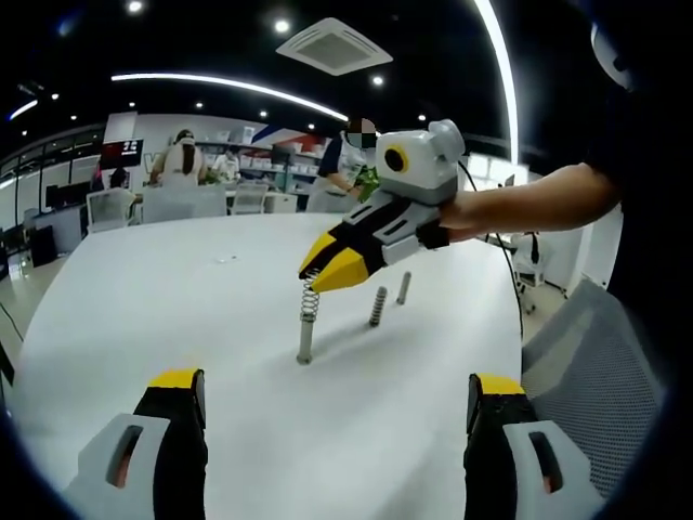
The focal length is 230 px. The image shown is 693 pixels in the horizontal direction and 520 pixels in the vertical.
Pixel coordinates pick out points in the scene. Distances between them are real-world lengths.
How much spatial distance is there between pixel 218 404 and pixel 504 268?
3.521 ft

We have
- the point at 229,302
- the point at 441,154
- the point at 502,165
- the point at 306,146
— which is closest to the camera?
the point at 441,154

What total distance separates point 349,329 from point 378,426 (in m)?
0.150

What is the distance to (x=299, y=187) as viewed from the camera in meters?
4.601

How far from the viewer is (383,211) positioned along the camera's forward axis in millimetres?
221

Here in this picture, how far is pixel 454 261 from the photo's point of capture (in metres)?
0.768

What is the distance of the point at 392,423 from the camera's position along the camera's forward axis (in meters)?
0.165

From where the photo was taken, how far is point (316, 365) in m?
0.228

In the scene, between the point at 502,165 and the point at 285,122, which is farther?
the point at 285,122

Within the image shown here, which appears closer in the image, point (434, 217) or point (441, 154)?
point (441, 154)

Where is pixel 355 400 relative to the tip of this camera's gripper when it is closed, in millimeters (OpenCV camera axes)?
(9, 65, 74)

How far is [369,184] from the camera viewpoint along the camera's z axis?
875 mm

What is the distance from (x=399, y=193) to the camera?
0.216 metres

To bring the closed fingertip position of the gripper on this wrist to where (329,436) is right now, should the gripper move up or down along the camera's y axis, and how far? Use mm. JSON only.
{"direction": "down", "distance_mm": 76}

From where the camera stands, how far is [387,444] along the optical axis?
0.143 m

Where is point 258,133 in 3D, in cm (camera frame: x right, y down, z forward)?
(-194.4, -309.6, 436.5)

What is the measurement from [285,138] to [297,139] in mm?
302

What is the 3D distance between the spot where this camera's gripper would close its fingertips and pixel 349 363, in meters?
0.131

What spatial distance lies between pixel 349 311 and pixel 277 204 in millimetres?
2997

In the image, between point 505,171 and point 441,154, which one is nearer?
point 441,154

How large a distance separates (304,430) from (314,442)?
0.014m

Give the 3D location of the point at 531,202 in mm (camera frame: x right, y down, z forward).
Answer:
(216, -76, 188)

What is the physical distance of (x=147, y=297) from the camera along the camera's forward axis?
26.7 centimetres

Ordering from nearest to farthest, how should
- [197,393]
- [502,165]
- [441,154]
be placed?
[197,393], [441,154], [502,165]

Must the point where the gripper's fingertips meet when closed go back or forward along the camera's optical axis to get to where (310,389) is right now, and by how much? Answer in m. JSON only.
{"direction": "forward", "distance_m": 0.079}

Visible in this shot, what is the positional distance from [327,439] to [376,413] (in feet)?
0.173

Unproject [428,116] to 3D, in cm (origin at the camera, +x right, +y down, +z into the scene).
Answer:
(169.4, -301.2, 358.8)
